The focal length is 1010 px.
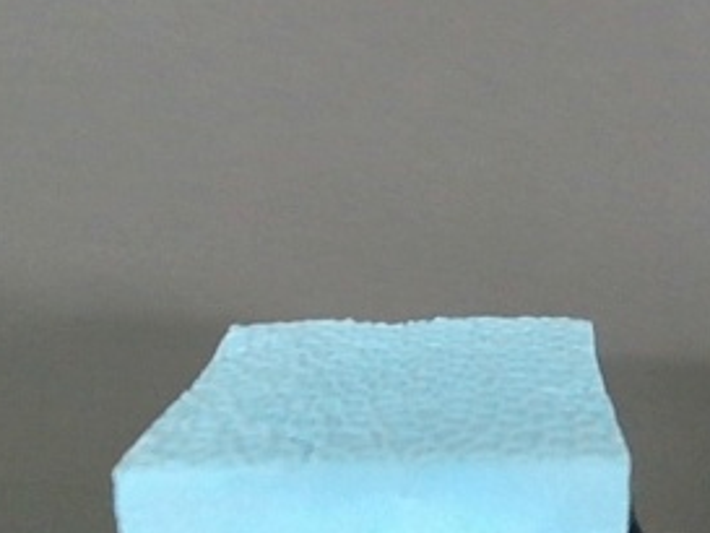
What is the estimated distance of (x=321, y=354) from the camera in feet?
0.481

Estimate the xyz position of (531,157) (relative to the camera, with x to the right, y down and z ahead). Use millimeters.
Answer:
(52, -32, 290)

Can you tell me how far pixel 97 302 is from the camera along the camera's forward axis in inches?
12.54

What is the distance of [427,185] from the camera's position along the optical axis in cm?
29.7

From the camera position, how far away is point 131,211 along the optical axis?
12.26 inches

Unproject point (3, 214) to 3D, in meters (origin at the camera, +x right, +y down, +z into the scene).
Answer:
(-0.105, -0.017, 0.318)

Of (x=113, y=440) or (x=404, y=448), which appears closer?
(x=404, y=448)

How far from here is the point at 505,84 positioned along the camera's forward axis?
0.287 metres

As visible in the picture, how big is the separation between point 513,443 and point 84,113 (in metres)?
0.226

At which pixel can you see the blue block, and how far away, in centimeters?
[375,466], 11.2 centimeters

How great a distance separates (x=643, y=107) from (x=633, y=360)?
75 mm

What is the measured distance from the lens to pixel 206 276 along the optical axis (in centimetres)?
31.2

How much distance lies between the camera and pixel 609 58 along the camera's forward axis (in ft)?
0.923

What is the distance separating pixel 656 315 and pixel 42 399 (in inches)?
7.41

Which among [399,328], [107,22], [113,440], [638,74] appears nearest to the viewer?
[399,328]

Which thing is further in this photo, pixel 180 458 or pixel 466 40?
pixel 466 40

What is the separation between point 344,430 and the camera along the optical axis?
0.397 feet

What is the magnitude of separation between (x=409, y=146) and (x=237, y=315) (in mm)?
73
